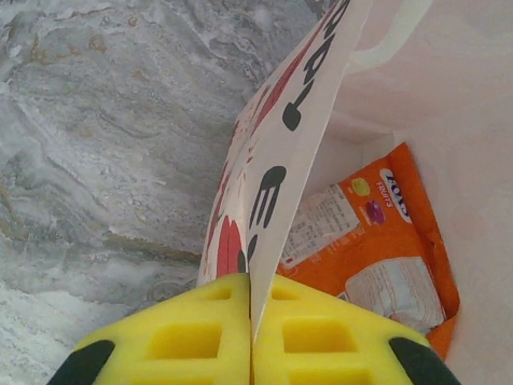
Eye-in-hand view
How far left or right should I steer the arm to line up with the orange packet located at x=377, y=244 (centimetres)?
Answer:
8.2cm to the right
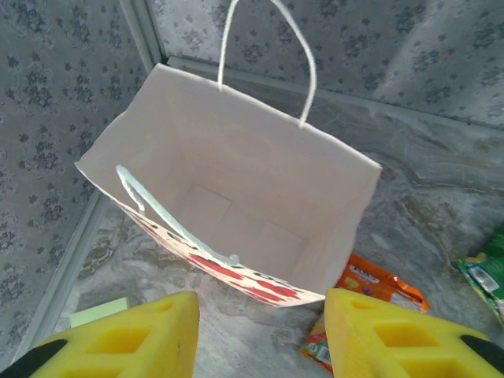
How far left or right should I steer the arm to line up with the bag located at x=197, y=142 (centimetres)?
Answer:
7.3cm to the left
